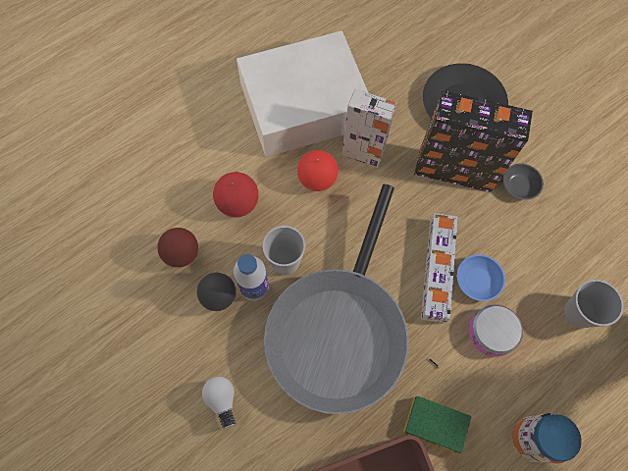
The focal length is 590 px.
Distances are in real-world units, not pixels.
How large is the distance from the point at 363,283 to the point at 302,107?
34.0cm

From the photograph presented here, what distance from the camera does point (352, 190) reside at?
1124 mm

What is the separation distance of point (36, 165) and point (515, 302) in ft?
3.040

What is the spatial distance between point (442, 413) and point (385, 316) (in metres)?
0.183

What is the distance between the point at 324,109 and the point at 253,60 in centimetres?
17.0

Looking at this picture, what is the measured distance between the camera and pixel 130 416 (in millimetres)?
977

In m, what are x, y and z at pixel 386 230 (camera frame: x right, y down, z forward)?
(0.134, -0.010, 1.097)

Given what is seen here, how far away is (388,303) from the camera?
3.331ft

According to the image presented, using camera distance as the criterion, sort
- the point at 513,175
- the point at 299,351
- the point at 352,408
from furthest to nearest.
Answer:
the point at 513,175 > the point at 299,351 > the point at 352,408

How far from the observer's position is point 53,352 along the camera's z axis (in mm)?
1011

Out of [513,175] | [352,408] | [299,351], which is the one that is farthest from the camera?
[513,175]

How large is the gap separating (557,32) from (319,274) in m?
0.748

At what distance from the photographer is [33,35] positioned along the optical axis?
4.051ft

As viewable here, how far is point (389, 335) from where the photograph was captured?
1.024m

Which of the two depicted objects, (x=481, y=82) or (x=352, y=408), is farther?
(x=481, y=82)

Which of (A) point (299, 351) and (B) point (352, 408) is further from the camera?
(A) point (299, 351)

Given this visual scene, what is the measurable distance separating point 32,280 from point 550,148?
1002 mm

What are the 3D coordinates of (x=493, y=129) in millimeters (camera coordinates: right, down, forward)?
(285, -169, 942)

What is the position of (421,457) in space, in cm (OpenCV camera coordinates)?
(16.8, 34.7, 92.4)

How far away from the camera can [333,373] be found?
1.002 meters

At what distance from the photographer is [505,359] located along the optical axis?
101.8 cm

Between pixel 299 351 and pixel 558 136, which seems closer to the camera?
pixel 299 351

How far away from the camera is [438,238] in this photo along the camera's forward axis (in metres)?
1.053
